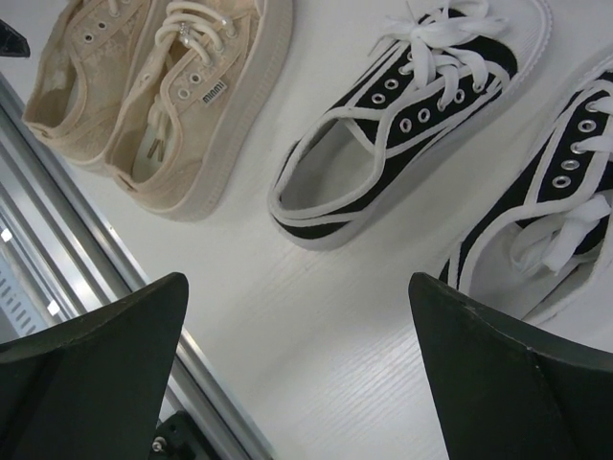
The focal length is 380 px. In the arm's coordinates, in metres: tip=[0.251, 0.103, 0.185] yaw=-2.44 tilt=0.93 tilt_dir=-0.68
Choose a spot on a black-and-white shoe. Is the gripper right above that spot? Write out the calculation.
Black-and-white shoe: pixel (450, 69)
Going straight down, the gripper lands at: (348, 265)
Error right in the picture ≈ 0.073 m
Error up in the picture ≈ 0.130 m
Picture right, in the arm's axes = (cos(yaw), sin(yaw)) = (cos(-2.44), sin(-2.44)) = (-0.764, -0.645)
Picture up, in the arm's axes = (-sin(yaw), cos(yaw)) = (0.645, -0.764)
Move = error right × picture right + error up × picture up = 0.073 × (-0.764, -0.645) + 0.130 × (0.645, -0.764) = (0.028, -0.146) m
Target = tip + move = (0.251, 0.103) + (0.028, -0.146) = (0.279, -0.043) m
Length of the move = √(0.028² + (-0.146)²) = 0.149 m
Lined up (within 0.02 m)? 0.149 ≥ 0.02, so no
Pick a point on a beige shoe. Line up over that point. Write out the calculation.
Beige shoe: pixel (203, 85)
Going straight down, the gripper lands at: (348, 265)
Error right in the picture ≈ -0.104 m
Error up in the picture ≈ 0.137 m
Picture right, in the arm's axes = (cos(yaw), sin(yaw)) = (cos(-2.44), sin(-2.44)) = (-0.764, -0.645)
Picture up, in the arm's axes = (-sin(yaw), cos(yaw)) = (0.645, -0.764)
Move = error right × picture right + error up × picture up = -0.104 × (-0.764, -0.645) + 0.137 × (0.645, -0.764) = (0.168, -0.038) m
Target = tip + move = (0.251, 0.103) + (0.168, -0.038) = (0.419, 0.065) m
Length of the move = √(0.168² + (-0.038)²) = 0.172 m
Lined up already (within 0.02 m)? 0.172 ≥ 0.02, so no
